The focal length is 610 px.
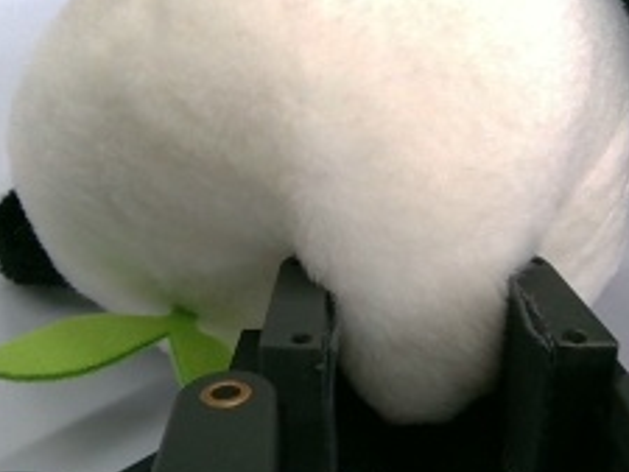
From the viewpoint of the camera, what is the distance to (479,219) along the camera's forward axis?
0.277ft

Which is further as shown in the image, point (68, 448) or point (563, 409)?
point (68, 448)

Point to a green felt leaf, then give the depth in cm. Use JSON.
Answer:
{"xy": [79, 344], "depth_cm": 12.2}

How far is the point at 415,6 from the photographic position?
0.084m

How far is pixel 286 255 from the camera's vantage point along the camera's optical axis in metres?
0.099

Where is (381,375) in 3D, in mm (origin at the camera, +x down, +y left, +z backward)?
(21, -10, -90)

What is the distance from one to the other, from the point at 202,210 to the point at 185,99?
0.018 metres

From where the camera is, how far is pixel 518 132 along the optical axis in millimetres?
88

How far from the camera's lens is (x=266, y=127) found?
0.087 metres

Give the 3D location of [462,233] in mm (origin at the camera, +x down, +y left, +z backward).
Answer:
(0, -21, -84)

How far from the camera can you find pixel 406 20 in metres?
0.083

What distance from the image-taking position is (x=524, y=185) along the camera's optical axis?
8.5 cm

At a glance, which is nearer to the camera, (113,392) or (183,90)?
(183,90)

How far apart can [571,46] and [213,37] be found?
5.2 cm

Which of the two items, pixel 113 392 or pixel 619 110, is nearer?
pixel 619 110

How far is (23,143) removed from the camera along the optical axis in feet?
0.356

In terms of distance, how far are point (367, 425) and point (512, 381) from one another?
24mm

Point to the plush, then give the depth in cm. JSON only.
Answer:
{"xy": [353, 141], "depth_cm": 8.4}

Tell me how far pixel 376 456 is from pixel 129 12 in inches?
3.03
